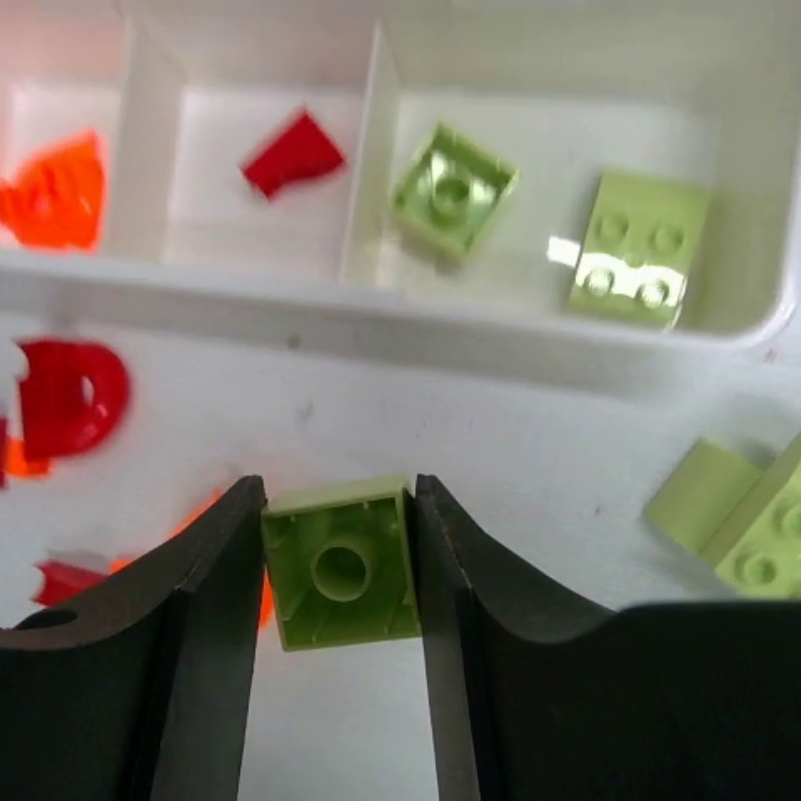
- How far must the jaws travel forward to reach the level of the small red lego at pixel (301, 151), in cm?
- 13.2 cm
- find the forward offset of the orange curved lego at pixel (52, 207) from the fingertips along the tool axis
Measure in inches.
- 5.5 in
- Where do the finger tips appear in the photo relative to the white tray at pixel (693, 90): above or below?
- below
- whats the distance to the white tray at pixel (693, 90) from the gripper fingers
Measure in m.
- 0.172 m
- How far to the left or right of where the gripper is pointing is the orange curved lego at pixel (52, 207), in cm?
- left: 11.4 cm
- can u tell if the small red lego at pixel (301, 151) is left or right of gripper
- left
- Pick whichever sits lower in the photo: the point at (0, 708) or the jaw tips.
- the point at (0, 708)
